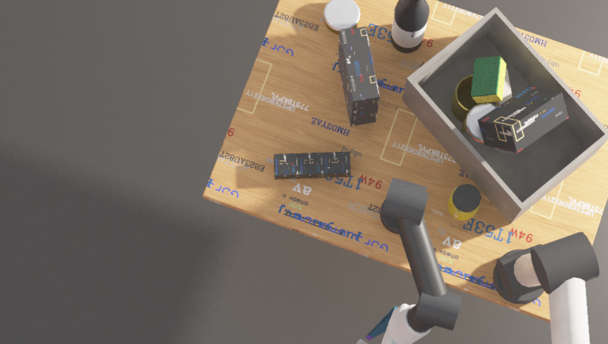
Prompt: Tell me the distance from the viewpoint to the sponge at pixel (488,79). Round it. Say it as you would aloud.
Response: Two hundred eighty-seven centimetres.

Prompt: Tell me how far into the scene the spot at pixel (477,168) sits, measured from the camera. Round it. Say it as you would aloud.
Response: Two hundred eighty-eight centimetres.

Prompt: How far back from the lens is the box at pixel (358,76)? Round it. Say it as you would aloud.
Response: Two hundred eighty-four centimetres.

